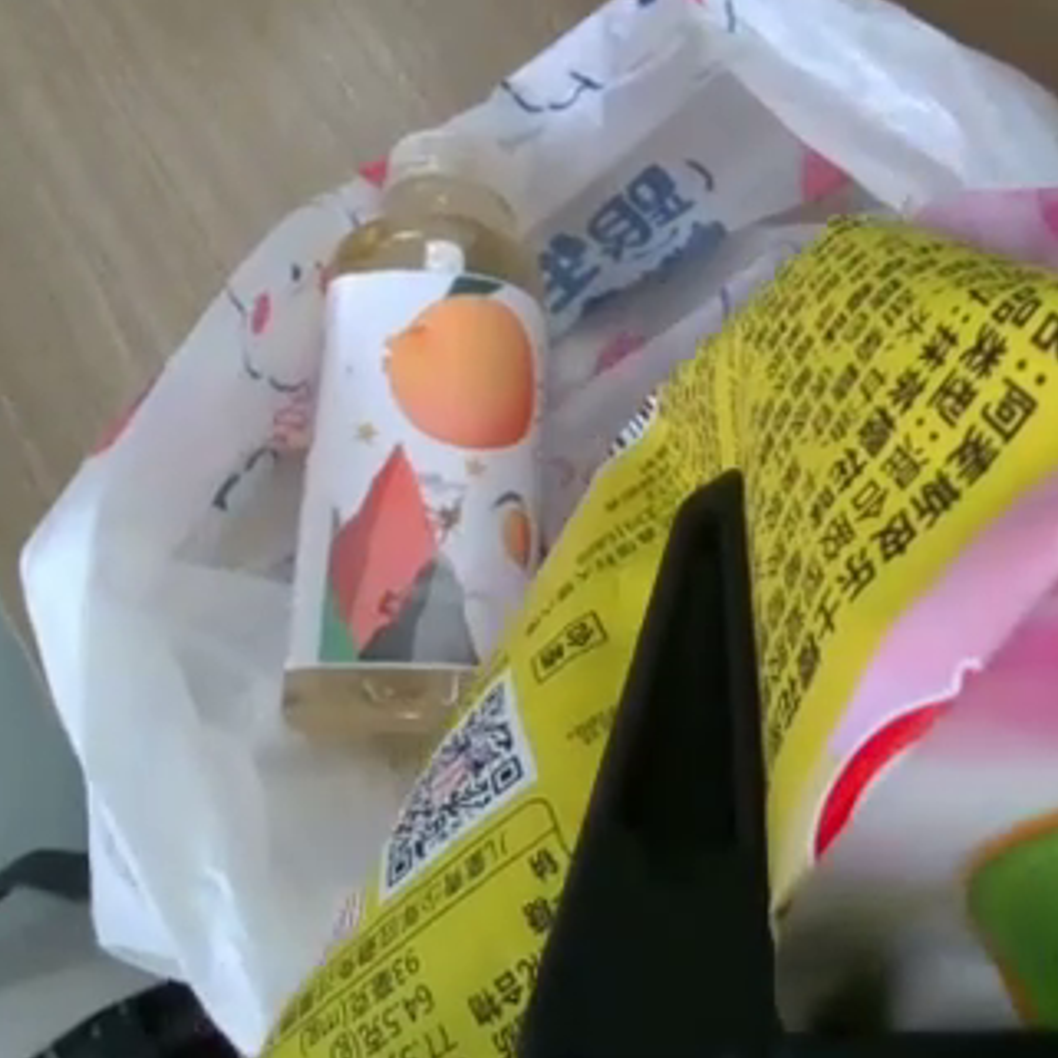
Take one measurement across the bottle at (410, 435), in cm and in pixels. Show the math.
Real size ~ 5.6 cm
Endpoints: (313, 427), (530, 445)
Apparent size = sqrt((530 - 313)**2 + (445 - 427)**2) = 218 px
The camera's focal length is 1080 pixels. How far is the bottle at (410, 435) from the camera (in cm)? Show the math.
Depth = focal length * real size / apparent size = 1080 * 5.6 / 218 = 27.7 cm
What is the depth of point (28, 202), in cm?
35.7
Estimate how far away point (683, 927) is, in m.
0.073
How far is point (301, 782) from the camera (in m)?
0.262
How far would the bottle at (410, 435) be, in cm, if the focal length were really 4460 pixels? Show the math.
Depth = focal length * real size / apparent size = 4460 * 5.6 / 218 = 114.6 cm
